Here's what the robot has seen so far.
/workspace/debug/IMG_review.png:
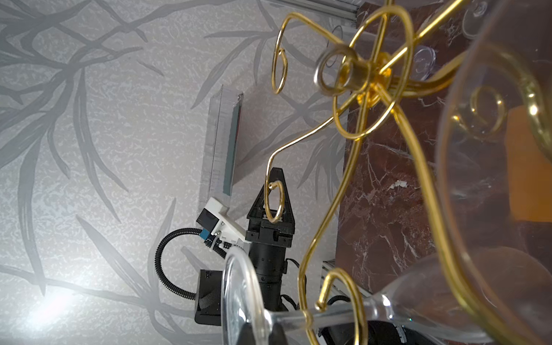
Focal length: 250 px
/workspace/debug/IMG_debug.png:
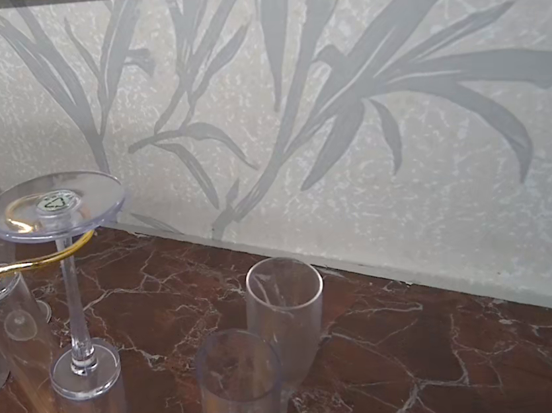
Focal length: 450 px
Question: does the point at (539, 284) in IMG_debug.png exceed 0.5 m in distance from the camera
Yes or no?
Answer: yes

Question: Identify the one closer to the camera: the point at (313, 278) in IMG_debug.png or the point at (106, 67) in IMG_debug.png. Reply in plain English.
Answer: It looks like the point at (313, 278) in IMG_debug.png is nearer.

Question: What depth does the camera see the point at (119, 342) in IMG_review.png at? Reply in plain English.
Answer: Its depth is about 0.619 m.

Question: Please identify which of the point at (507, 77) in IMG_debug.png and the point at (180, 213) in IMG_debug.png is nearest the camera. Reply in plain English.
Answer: The point at (507, 77) in IMG_debug.png sits closer.

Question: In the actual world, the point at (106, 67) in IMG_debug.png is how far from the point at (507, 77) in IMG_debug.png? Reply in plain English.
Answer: I'd say 0.491 m.

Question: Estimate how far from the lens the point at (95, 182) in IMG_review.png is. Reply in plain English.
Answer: Approximately 0.616 m.

